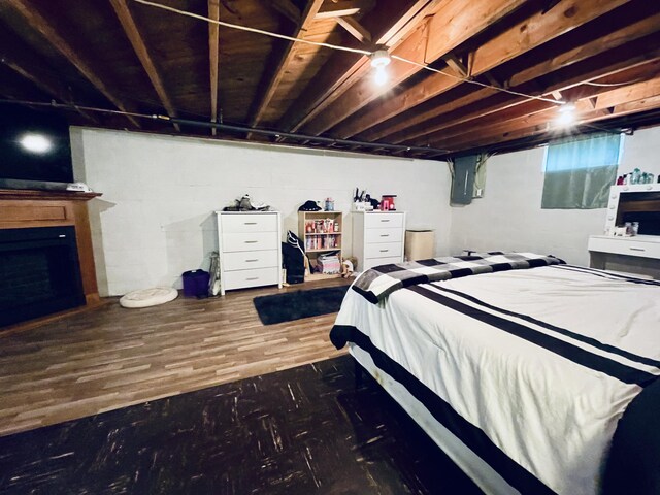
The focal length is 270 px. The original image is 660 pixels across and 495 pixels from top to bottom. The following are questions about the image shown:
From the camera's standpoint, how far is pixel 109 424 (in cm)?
147

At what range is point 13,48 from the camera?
74.1 inches

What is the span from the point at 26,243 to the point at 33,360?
1218 mm

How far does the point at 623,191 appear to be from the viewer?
312 centimetres

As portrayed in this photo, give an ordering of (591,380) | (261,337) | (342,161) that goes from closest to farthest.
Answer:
(591,380)
(261,337)
(342,161)

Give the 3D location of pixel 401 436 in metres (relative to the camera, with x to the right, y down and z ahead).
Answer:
(0.38, 0.99, 1.40)

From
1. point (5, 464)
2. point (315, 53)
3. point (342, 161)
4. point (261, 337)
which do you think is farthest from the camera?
point (342, 161)

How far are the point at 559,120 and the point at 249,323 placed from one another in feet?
13.5

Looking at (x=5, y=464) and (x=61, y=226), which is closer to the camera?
(x=5, y=464)

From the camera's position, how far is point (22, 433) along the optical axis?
1407mm

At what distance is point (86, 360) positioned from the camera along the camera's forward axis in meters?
2.05

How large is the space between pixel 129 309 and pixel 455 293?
334 cm

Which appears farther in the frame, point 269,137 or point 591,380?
point 269,137

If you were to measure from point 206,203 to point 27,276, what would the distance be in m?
1.92

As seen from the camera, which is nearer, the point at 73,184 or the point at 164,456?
the point at 164,456

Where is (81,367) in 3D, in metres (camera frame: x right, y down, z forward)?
(-1.81, 0.88, 1.96)

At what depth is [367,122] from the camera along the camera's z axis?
314 cm

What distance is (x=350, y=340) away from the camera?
1.73 metres

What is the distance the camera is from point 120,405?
160 cm

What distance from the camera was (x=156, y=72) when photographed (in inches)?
80.4

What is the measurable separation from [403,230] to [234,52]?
138 inches

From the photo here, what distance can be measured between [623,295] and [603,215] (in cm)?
290

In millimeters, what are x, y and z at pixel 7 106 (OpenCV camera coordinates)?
(-2965, -1295, 2463)
